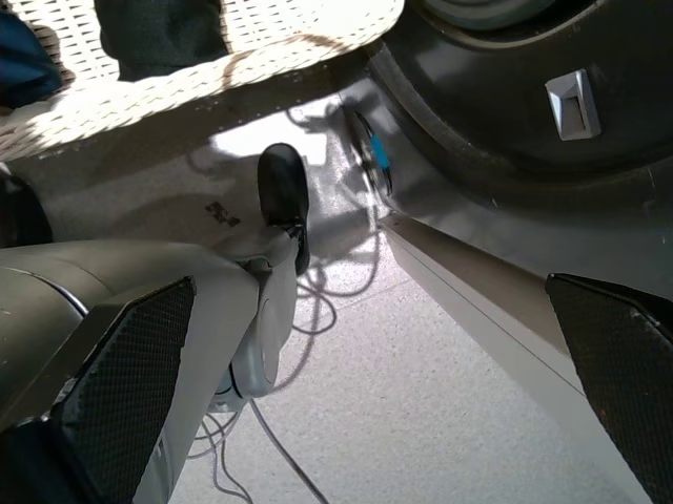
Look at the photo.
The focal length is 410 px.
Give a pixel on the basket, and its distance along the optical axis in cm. [242, 63], 21.4 cm
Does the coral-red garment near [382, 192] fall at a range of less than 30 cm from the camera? coral-red garment not visible
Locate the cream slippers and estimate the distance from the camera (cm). not found
